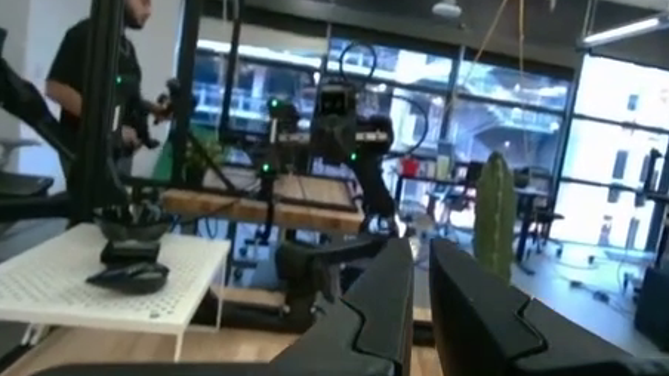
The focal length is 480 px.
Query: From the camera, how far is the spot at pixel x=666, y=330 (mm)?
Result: 3029 mm
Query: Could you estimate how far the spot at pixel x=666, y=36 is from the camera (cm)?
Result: 468.7 cm
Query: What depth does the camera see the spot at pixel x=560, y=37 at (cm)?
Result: 478.2 cm
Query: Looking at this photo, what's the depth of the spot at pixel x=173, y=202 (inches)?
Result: 72.9 in
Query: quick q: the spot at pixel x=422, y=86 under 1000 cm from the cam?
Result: yes
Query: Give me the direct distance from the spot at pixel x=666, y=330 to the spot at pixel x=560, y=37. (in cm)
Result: 309.0 cm
